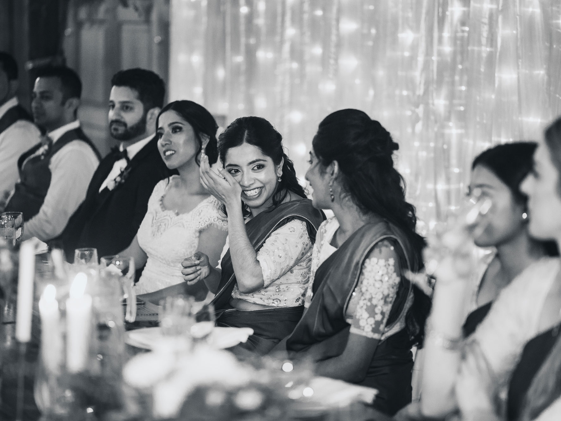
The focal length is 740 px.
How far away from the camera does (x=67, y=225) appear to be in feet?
13.7

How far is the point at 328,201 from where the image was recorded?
7.77ft

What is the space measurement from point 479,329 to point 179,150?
1.86m

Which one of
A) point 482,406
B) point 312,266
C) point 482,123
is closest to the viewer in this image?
point 482,406

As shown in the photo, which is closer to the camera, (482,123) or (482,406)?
(482,406)

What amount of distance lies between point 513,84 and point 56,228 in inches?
106

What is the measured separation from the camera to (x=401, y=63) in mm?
4021

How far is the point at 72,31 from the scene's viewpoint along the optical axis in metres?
6.95

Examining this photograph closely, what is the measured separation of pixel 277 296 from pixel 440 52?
1.76 meters

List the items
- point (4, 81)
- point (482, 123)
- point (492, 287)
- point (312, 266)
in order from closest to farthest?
point (492, 287), point (312, 266), point (482, 123), point (4, 81)

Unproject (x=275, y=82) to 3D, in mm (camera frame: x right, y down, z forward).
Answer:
(-35, -890, 5187)

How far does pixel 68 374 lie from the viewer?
1.27m

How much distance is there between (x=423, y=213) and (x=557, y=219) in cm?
247

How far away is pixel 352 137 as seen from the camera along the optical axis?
7.48 feet

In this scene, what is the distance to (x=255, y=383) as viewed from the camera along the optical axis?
1166 millimetres

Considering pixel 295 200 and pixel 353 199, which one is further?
pixel 295 200

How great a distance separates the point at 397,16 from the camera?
4.07m

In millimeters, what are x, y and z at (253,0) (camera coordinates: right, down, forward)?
(-195, -1511, 5349)

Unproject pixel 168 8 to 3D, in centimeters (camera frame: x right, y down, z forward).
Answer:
(-93, -168, 617)

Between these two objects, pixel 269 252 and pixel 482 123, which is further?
pixel 482 123

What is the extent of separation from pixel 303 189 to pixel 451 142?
1.15 metres

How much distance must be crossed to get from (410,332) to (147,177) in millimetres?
1959

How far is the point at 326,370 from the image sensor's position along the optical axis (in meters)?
2.14
